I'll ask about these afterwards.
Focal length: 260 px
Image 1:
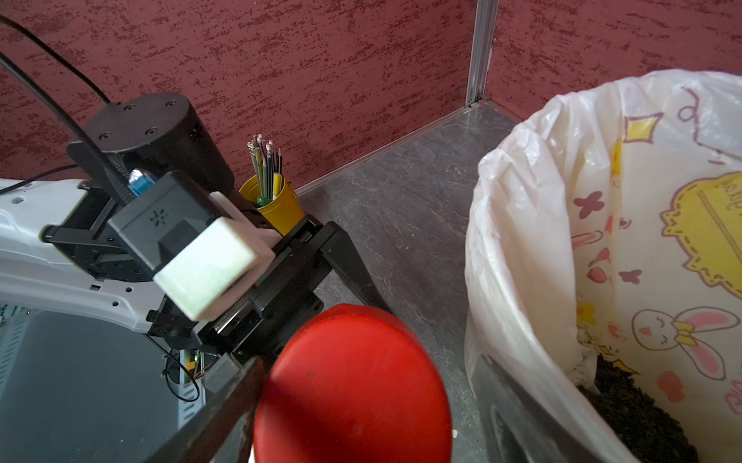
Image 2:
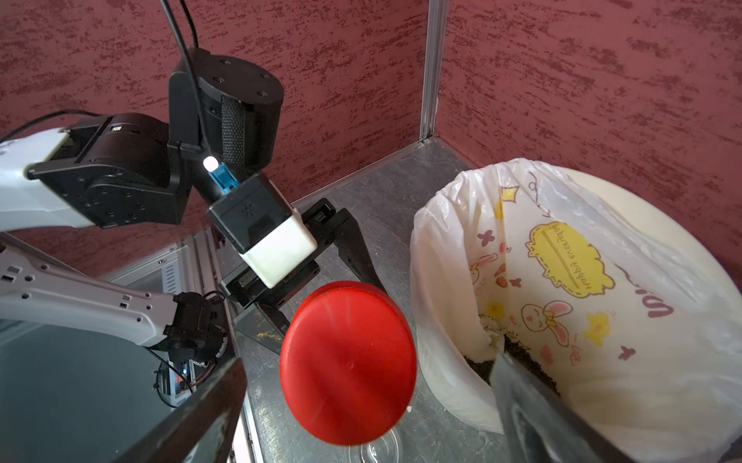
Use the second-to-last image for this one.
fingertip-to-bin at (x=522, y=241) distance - 143 millimetres.
